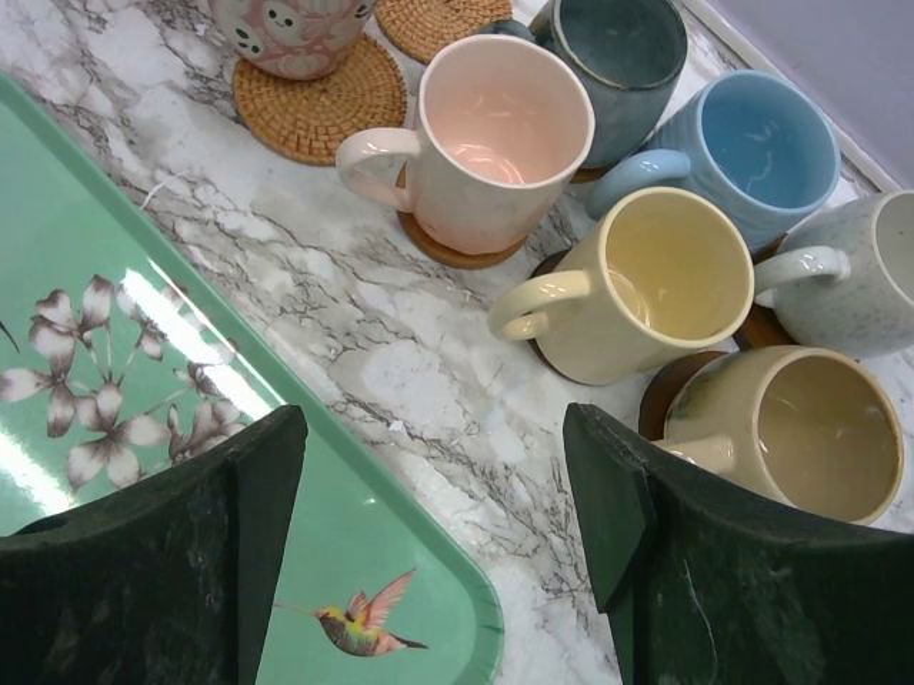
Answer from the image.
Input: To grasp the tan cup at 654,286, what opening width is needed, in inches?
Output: 2.8in.
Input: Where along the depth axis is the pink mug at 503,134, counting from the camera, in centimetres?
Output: 32.5cm.
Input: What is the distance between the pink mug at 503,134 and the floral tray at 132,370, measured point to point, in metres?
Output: 0.241m.
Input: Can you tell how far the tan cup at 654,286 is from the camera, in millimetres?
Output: 331mm.
